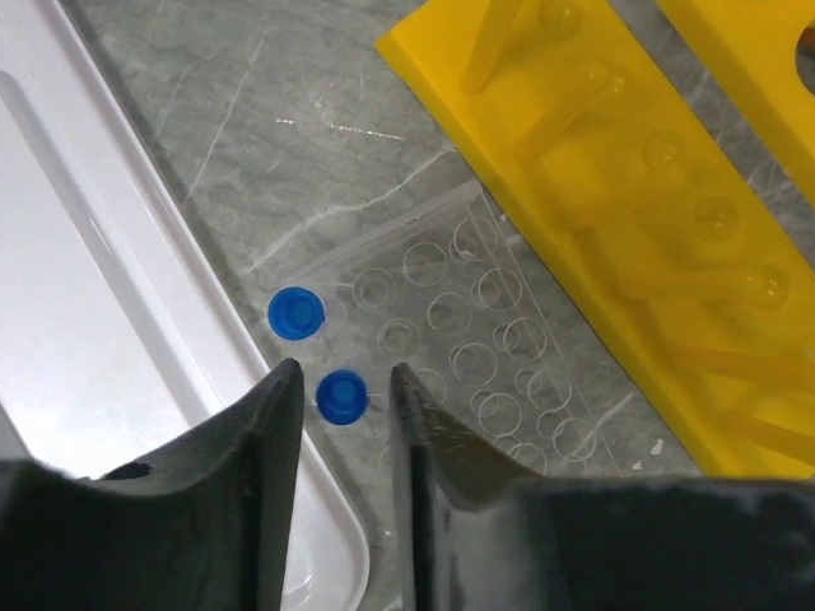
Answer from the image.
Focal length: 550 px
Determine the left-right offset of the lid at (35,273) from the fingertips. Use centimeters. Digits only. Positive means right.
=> -11.9
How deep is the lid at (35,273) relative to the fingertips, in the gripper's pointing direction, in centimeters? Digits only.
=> 5.7
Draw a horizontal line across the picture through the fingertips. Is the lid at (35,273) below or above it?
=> above
